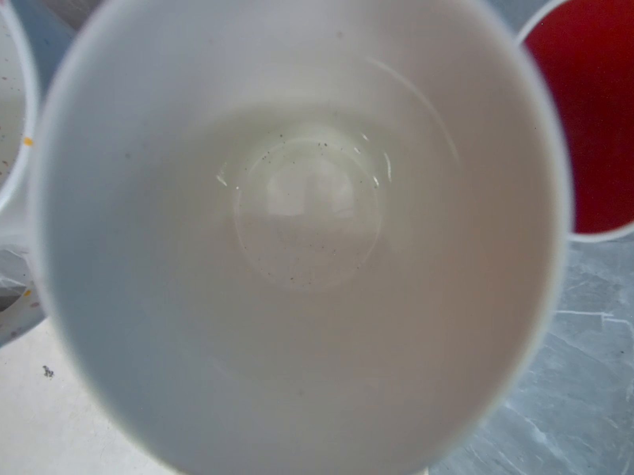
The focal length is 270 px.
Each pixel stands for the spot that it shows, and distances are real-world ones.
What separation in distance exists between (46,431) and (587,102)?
366 mm

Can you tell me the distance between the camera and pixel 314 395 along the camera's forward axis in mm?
80

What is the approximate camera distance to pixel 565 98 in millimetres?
140

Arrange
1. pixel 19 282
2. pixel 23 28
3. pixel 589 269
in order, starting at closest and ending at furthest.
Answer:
pixel 23 28 < pixel 19 282 < pixel 589 269

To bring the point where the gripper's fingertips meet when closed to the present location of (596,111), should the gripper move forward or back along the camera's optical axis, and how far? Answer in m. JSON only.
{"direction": "forward", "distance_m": 0.038}

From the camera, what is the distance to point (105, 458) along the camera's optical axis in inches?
7.10

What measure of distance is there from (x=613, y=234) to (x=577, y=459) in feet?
0.723

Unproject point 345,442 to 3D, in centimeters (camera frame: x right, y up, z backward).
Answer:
(0.6, -4.4, -6.3)

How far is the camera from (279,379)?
3.22 inches

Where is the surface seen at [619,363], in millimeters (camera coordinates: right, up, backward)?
(230, -90, -217)

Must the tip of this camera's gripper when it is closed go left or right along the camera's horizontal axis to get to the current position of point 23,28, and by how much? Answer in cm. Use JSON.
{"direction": "left", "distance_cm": 7.3}

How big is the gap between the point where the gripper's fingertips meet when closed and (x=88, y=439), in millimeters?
189

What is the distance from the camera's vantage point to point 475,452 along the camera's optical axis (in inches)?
8.37

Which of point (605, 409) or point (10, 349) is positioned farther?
point (605, 409)

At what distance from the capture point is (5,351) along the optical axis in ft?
0.543

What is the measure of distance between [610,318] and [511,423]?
104 mm

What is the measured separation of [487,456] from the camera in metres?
0.214

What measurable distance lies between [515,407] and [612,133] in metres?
0.185

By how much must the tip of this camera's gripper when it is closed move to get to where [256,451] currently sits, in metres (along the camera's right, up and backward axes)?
(-0.008, 0.004, 0.036)

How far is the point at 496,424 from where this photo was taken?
212mm

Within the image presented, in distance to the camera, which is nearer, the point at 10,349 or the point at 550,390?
the point at 10,349

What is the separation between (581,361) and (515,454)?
0.083 m

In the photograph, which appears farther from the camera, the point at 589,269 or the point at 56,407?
the point at 589,269

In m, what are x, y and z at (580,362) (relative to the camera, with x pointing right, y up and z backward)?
(0.199, -0.088, -0.213)

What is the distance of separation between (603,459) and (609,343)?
8.9 cm

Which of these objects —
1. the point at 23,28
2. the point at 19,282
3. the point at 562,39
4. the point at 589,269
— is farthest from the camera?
the point at 589,269

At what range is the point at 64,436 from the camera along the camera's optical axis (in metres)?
0.176
